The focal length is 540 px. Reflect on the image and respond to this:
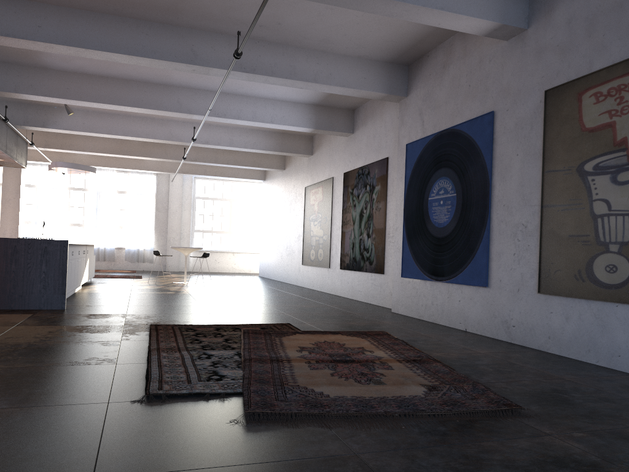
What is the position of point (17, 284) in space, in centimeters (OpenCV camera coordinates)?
(-432, 49, 735)

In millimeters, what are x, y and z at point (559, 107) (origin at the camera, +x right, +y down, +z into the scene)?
(2229, -1415, 5475)

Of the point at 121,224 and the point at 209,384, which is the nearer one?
the point at 209,384

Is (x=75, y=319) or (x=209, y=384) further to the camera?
(x=75, y=319)

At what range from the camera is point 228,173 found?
63.0ft

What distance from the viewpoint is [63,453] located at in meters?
2.36

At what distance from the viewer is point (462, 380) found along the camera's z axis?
3.90 metres

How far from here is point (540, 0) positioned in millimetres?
5830

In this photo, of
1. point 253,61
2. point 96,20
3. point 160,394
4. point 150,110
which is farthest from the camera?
point 150,110

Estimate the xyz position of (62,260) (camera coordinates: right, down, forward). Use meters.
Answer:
(-3.81, 0.18, 7.53)

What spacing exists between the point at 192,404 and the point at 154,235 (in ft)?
62.0

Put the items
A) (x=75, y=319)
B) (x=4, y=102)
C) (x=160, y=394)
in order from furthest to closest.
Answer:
(x=4, y=102), (x=75, y=319), (x=160, y=394)

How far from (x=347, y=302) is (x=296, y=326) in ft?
12.5

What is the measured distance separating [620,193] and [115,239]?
1921cm

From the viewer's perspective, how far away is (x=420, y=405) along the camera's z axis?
326cm

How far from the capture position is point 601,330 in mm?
4881

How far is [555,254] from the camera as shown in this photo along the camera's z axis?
5442 mm

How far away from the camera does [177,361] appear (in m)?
4.28

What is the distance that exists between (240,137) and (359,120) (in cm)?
372

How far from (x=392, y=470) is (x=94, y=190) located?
20383 millimetres

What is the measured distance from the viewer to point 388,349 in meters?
5.18

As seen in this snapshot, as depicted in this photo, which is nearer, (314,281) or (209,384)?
(209,384)

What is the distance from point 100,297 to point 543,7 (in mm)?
8035
